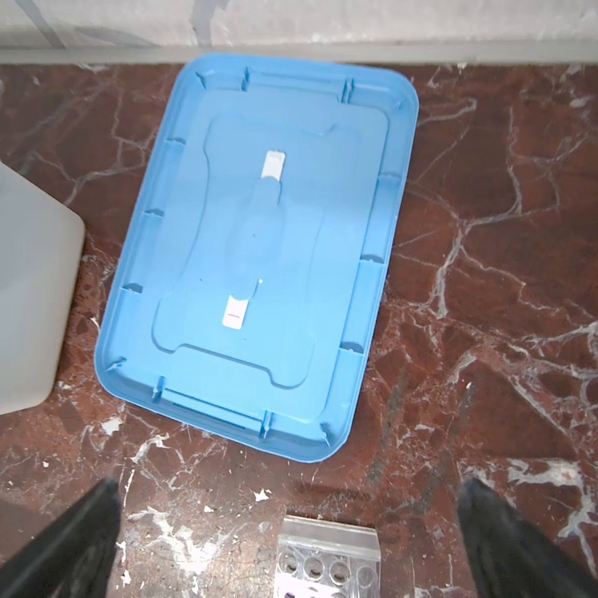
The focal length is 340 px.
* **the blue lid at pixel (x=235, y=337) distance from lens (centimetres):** 31
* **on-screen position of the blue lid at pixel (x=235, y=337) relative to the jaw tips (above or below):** above
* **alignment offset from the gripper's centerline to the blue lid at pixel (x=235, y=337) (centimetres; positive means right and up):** -4, -8
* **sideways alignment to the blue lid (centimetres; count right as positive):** -4
